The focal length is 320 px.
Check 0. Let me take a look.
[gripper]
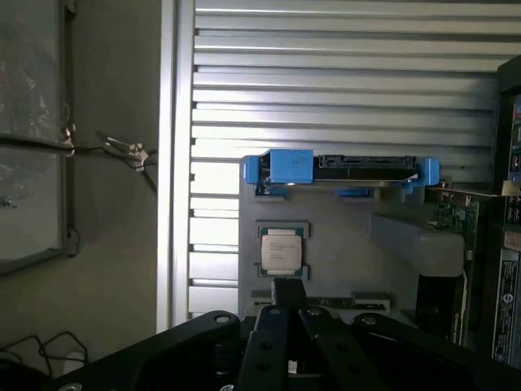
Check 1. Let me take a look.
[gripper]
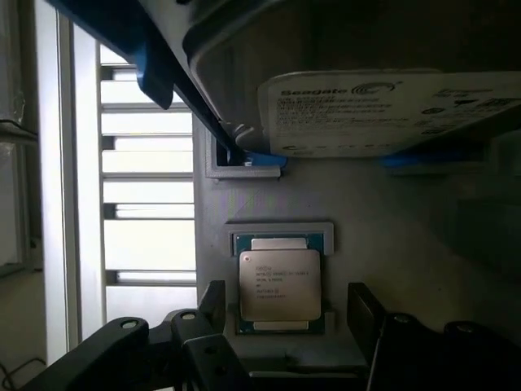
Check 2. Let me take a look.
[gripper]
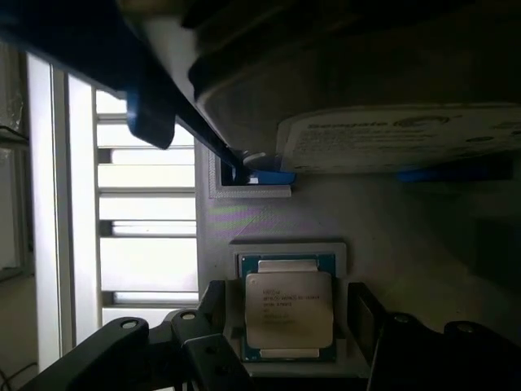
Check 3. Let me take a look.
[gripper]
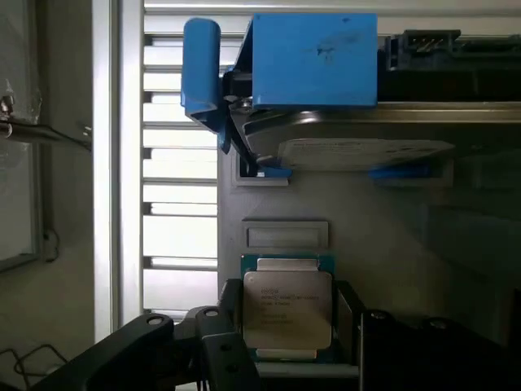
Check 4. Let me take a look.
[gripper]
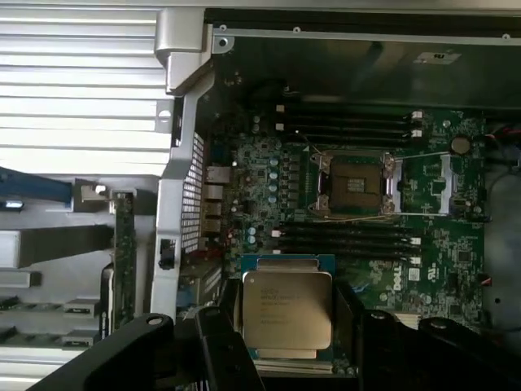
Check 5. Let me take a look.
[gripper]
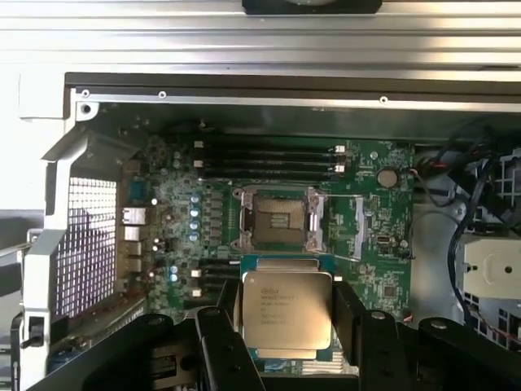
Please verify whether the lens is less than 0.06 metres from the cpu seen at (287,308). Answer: No
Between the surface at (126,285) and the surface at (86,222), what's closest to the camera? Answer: The surface at (86,222)
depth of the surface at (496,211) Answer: 0.293 metres
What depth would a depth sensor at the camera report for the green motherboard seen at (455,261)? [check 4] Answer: 0.349 metres
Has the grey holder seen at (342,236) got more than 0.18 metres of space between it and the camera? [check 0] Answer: Yes
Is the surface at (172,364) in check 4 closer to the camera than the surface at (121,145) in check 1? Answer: Yes
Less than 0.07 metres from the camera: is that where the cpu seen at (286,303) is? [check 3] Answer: No
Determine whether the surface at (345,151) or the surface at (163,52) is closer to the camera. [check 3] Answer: The surface at (345,151)
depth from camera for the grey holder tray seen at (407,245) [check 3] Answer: 0.219 metres
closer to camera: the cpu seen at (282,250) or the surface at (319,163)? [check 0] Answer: The surface at (319,163)
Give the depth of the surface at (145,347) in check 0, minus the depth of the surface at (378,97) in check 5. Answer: -0.111 metres
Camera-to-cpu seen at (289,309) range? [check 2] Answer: 0.154 metres
